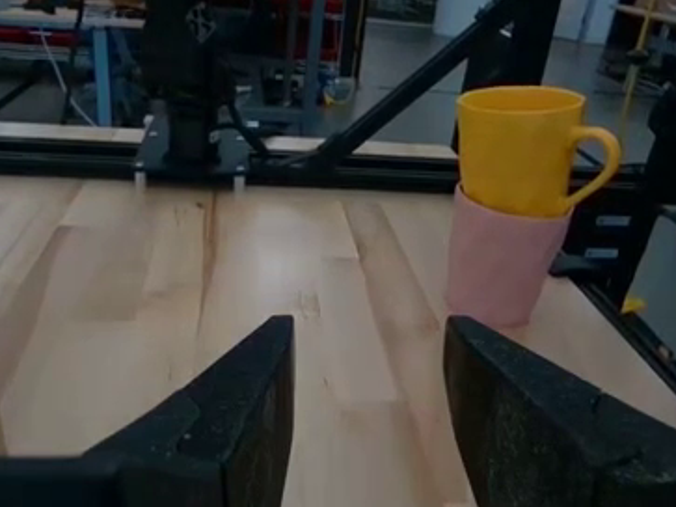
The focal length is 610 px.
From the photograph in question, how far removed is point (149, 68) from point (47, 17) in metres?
2.253

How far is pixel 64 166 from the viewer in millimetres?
652

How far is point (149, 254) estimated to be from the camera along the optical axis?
1.722 feet

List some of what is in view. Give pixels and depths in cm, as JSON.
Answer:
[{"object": "pink mug", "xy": [503, 258], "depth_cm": 45.4}, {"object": "orange mug", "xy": [526, 146], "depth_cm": 41.5}]

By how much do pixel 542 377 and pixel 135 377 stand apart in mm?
349

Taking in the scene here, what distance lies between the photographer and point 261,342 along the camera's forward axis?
0.308 ft

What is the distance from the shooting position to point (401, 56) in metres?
4.665

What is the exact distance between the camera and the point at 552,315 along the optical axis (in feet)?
1.673

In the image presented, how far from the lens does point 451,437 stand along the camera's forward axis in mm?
370

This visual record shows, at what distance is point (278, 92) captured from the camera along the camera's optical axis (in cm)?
345.4

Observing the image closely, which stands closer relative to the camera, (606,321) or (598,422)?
(598,422)

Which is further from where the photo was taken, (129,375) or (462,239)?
(462,239)

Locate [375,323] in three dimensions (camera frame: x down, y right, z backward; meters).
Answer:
(0.054, 0.028, -0.470)

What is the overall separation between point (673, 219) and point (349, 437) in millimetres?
3073

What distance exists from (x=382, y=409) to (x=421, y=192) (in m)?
0.382

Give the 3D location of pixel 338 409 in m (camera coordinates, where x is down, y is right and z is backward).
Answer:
(0.098, 0.000, -0.383)

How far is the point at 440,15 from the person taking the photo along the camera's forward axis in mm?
5195

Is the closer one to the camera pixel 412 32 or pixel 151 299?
pixel 151 299
